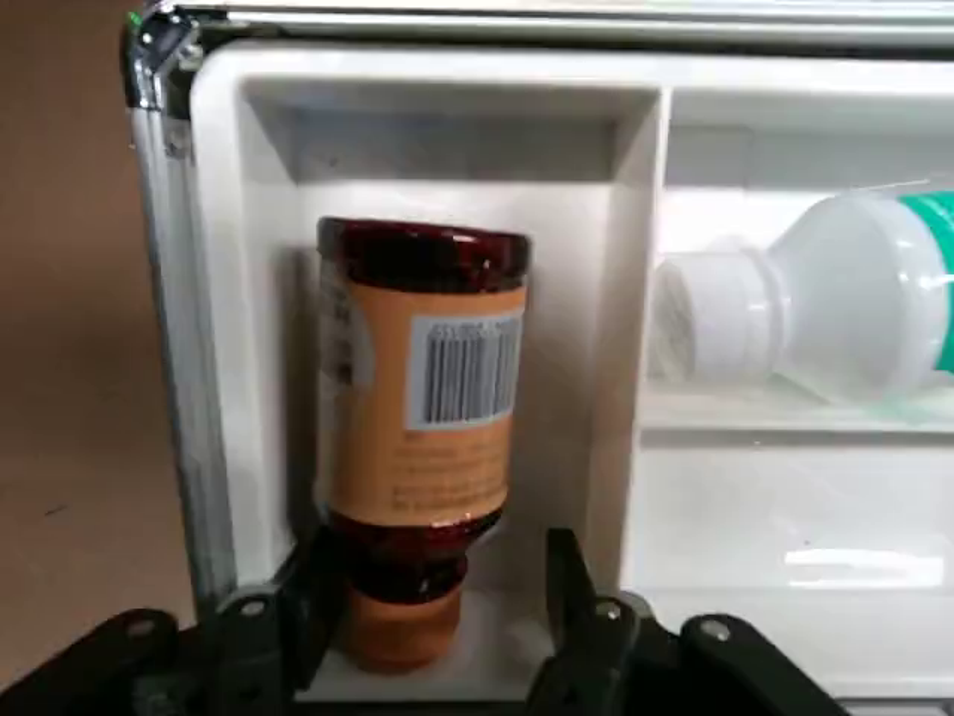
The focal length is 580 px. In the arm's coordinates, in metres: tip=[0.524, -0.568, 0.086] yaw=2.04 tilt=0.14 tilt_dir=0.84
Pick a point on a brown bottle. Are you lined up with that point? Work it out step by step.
Brown bottle: pixel (418, 478)
Where the gripper would land: (449, 553)
Gap right in the image ≈ -0.005 m
Gap up in the image ≈ 0.039 m
Image right, in the arm's axes = (cos(yaw), sin(yaw)) = (cos(2.04), sin(2.04)) = (-0.452, 0.892)
Image up, in the arm's axes = (-sin(yaw), cos(yaw)) = (-0.892, -0.452)
Move = gap right * image right + gap up * image up = -0.005 * (-0.452, 0.892) + 0.039 * (-0.892, -0.452) = (-0.033, -0.022) m
Target = tip + move = (0.524, -0.568) + (-0.033, -0.022) = (0.491, -0.590) m
Distance to move = sqrt((-0.033)^2 + (-0.022)^2) = 0.040 m
Lined up (within 0.02 m)? 0.040 >= 0.02, so no
